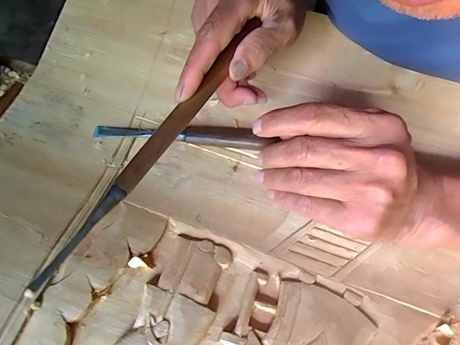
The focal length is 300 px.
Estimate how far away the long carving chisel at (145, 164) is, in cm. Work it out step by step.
Edges: (260, 22), (29, 296)
Physical span: about 24.4 cm
Span in pixels = sqrt((260 - 29)^2 + (296 - 22)^2) = 358 px
Distance from the camera = focal length * physical span / span in pixels = 300 * 24.4 / 358 = 20.4 cm
